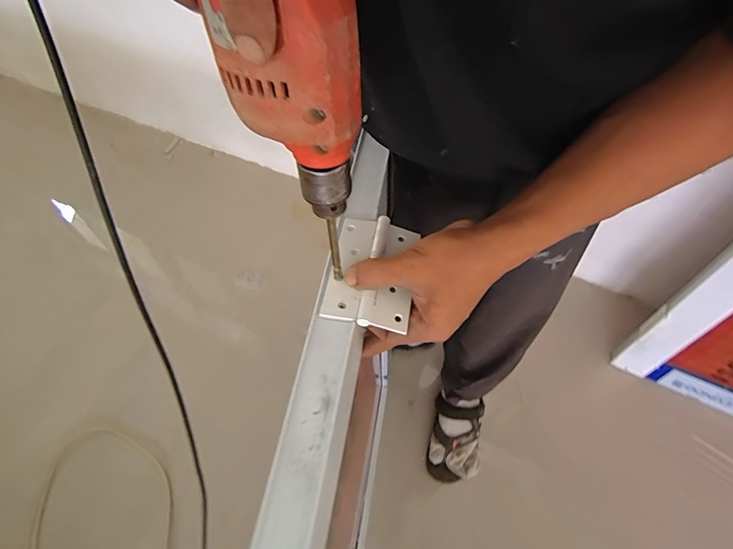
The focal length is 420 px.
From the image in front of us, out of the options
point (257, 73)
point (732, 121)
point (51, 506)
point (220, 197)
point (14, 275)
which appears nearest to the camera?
point (257, 73)

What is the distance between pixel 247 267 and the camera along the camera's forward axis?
4.303 feet

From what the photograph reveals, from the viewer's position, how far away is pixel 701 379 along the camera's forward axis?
100.5 centimetres

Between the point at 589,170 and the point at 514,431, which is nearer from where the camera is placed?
the point at 589,170

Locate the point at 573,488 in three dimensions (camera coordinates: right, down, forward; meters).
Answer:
(0.519, 0.537, 1.060)

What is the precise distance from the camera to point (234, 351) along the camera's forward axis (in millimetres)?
1162

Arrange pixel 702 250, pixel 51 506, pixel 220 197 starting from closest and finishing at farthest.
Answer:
pixel 51 506, pixel 702 250, pixel 220 197

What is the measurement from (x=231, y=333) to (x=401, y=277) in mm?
969

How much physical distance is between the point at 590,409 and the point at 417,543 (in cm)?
59.0

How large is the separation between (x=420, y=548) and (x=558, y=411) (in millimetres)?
525

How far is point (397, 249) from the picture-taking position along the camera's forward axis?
37.9 centimetres

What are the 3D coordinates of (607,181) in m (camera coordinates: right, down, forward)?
(0.159, -0.061, 0.278)

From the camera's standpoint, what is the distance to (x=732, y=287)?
2.612ft

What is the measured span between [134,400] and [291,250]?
597mm

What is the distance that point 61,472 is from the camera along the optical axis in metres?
0.990

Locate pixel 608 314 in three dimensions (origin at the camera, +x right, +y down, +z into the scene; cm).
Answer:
(69.3, 11.4, 121.1)

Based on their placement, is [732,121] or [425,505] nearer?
[732,121]

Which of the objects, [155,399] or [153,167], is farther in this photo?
[153,167]

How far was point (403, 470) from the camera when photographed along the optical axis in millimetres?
1266

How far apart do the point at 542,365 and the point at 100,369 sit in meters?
1.320

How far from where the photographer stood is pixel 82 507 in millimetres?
972

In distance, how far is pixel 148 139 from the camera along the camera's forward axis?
1642 mm

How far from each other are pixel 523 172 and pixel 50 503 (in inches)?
47.13
